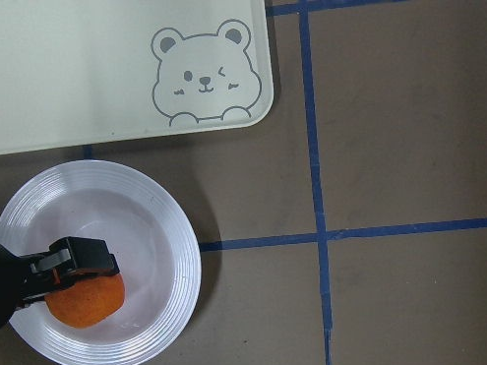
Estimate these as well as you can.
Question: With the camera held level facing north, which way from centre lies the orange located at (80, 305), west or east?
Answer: West

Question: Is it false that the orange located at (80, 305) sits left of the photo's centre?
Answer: No

